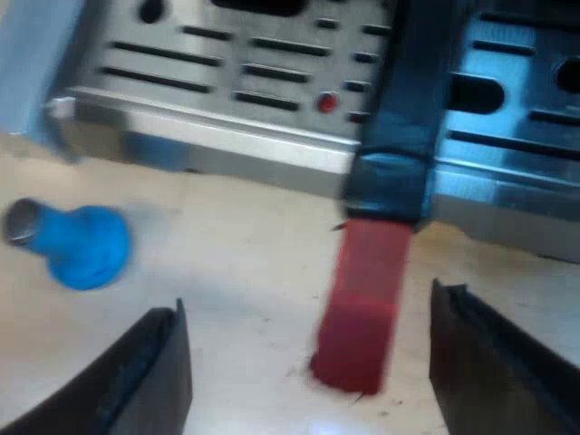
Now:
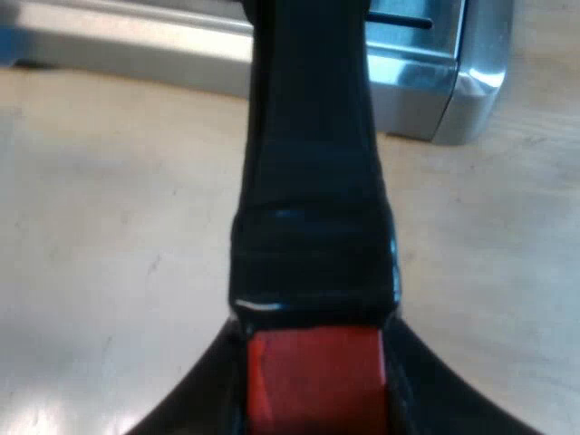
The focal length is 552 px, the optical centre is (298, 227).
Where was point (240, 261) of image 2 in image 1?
on the gripper
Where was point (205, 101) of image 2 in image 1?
[315, 209]
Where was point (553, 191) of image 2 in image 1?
out of view
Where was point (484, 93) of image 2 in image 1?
out of view
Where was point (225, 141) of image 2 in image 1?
[336, 251]
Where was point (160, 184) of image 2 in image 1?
[272, 294]
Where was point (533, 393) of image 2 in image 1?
out of view
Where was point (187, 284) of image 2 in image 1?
[299, 401]
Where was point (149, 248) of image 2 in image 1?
[262, 361]
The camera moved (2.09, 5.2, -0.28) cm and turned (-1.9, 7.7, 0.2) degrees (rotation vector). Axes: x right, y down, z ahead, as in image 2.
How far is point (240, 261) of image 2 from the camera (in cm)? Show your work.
In image 1: it moves with the camera, so can't triangulate
Depth by eye ≈ 9.1 cm
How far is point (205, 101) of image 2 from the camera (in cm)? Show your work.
In image 1: (315, 209)
Lens distortion: small
With the camera's turn undone = (315, 209) rotated by (1.9, -7.7, -0.2) degrees = (240, 191)
Parallax in y = 191 - 101 = 90 px
Pixels from centre = 191 - 227 = -36 px
Depth = (focal length * move down - pixels from centre * move ahead) / parallax = (552 * 5.2 - (-36) * (-0.28)) / 90 = (2870.4 - 10.08) / 90 = 2860.32 / 90 = 31.8 cm
